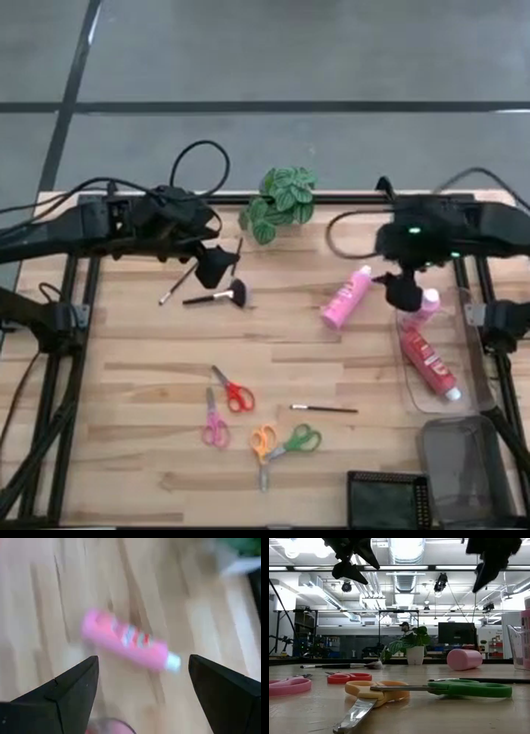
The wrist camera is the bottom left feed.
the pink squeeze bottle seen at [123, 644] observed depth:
10 in
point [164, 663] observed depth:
11 in
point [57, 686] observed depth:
3 in
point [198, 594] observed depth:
13 in
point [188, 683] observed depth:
12 in
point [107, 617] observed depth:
11 in
